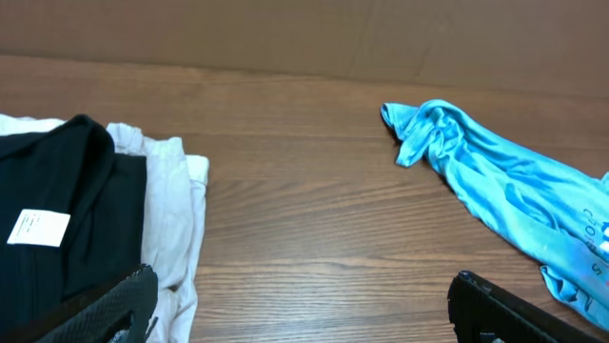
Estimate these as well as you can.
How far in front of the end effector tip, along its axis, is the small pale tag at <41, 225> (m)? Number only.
0.123
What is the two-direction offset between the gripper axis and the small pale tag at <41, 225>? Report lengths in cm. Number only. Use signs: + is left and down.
20.4, 6.9
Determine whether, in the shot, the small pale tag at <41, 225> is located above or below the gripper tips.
above
